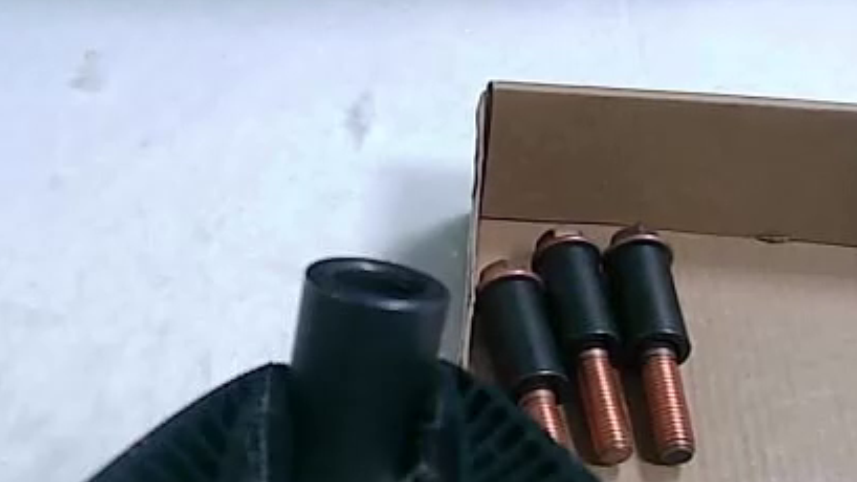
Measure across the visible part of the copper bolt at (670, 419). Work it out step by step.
Actual size ≈ 2.9 cm
Opposite edges: (655, 351), (680, 462)
Size in the image = √((680 − 655)² + (462 − 351)²) = 114 px
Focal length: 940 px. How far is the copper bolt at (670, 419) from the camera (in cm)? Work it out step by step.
Distance from the camera = focal length × actual size ÷ size in the image = 940 × 2.9 ÷ 114 = 23.9 cm
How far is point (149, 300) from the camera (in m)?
0.278
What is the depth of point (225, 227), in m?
0.302
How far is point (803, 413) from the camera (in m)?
0.248
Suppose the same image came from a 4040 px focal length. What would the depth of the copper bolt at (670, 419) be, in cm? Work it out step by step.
Distance from the camera = focal length × actual size ÷ size in the image = 4040 × 2.9 ÷ 114 = 102.8 cm
